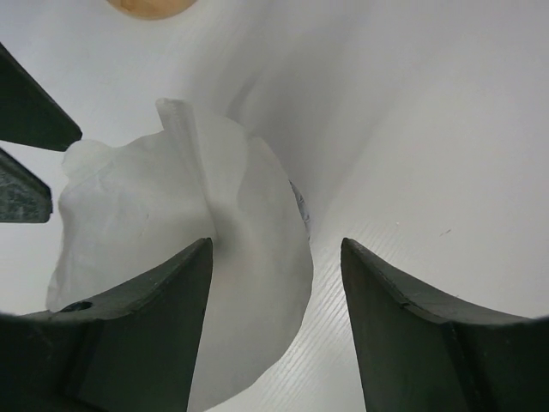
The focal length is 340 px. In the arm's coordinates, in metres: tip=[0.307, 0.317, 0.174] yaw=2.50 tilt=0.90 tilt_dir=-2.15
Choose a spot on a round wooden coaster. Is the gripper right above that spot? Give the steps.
Round wooden coaster: pixel (160, 12)
Going straight down, the gripper lands at: (291, 229)
Gap right in the image ≈ -0.114 m
Gap up in the image ≈ 0.192 m
Image right, in the arm's axes = (cos(yaw), sin(yaw)) = (cos(2.50), sin(2.50)) = (-0.801, 0.598)
Image up, in the arm's axes = (-sin(yaw), cos(yaw)) = (-0.598, -0.801)
Move = gap right × image right + gap up × image up = -0.114 × (-0.801, 0.598) + 0.192 × (-0.598, -0.801) = (-0.024, -0.222) m
New position = tip + move = (0.307, 0.317) + (-0.024, -0.222) = (0.283, 0.095) m
Distance to move = √((-0.024)² + (-0.222)²) = 0.223 m
Lined up (within 0.02 m)? 0.223 ≥ 0.02, so no
